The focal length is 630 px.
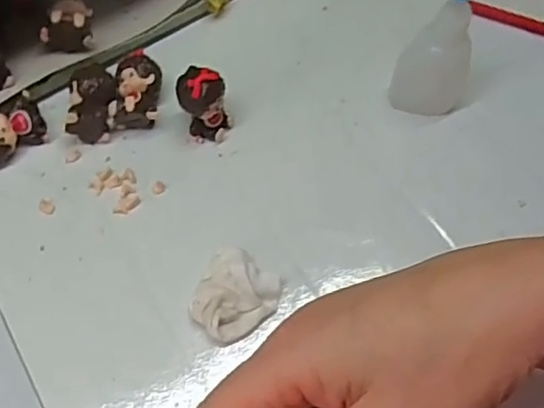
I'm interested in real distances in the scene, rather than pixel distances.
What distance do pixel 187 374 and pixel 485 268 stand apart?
0.137 metres

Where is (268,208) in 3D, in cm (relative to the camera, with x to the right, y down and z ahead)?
(-0.2, 0.2, 31.6)

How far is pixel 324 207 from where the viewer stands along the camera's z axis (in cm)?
31.7

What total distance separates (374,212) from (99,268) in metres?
0.136

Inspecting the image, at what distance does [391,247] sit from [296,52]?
0.128 metres

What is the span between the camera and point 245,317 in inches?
11.25

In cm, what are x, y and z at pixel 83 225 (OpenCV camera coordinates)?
(-9.3, 1.1, 30.7)

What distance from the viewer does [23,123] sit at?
1.031ft

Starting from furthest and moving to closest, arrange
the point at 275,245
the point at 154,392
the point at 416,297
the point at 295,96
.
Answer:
the point at 295,96
the point at 275,245
the point at 154,392
the point at 416,297

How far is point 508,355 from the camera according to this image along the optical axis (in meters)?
0.200

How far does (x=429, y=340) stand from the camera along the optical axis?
7.81 inches

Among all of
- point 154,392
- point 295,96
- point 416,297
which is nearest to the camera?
point 416,297

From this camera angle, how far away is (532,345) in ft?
0.660

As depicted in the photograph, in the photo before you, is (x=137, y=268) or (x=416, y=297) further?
(x=137, y=268)

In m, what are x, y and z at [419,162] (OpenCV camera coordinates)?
(0.076, -0.022, 0.332)

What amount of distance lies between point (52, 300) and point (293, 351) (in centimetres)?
13.5

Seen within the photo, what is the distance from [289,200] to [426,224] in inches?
2.65

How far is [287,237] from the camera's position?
30.8cm

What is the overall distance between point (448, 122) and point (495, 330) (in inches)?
6.64

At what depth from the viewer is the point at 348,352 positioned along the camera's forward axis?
20.3cm

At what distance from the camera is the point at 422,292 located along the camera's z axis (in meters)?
0.205

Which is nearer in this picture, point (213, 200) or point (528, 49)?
point (213, 200)
